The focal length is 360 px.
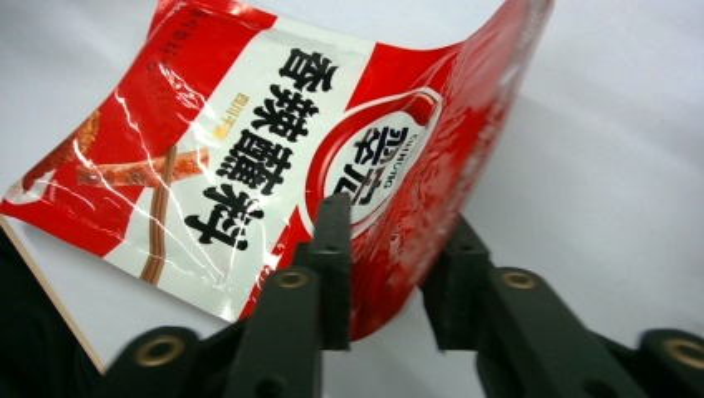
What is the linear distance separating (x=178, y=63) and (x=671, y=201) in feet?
0.742

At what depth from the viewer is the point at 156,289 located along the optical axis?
142 mm

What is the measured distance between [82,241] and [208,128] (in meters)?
0.066

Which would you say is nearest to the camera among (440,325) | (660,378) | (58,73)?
(660,378)

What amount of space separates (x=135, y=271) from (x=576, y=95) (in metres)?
0.212

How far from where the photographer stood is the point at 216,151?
157 millimetres

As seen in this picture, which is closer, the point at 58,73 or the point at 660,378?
the point at 660,378

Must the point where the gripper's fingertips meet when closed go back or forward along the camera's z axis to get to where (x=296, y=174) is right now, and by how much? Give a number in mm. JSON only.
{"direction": "forward", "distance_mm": 45}

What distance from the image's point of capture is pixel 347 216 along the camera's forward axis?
3.67 inches

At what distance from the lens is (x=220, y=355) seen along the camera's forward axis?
2.44 inches

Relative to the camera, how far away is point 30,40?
21.2cm

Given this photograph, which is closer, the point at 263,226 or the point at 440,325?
the point at 440,325

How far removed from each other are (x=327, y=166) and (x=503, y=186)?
7.7 centimetres

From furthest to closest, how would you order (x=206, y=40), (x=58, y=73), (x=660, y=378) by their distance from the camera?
(x=58, y=73) > (x=206, y=40) > (x=660, y=378)

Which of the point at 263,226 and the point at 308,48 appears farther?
the point at 308,48

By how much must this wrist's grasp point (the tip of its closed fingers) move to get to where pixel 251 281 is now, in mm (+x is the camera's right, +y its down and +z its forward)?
(-46, 25, 24)

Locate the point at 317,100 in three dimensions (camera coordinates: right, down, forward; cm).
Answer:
(-1.6, -4.8, 17.6)

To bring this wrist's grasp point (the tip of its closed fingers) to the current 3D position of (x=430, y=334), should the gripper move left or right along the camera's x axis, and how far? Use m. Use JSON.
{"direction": "right", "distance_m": 0.020}

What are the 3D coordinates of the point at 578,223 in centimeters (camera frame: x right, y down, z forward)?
(9.4, 1.0, 14.8)

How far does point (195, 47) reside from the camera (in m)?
0.174

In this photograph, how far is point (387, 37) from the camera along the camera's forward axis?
0.199 metres

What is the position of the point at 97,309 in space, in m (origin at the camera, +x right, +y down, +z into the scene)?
(-0.100, 0.044, 0.141)

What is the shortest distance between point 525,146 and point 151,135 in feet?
0.542

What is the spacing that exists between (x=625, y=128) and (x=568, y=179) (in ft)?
0.139

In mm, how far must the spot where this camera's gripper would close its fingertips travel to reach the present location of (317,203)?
45

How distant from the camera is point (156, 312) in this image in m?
0.139

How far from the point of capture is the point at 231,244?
0.142 metres
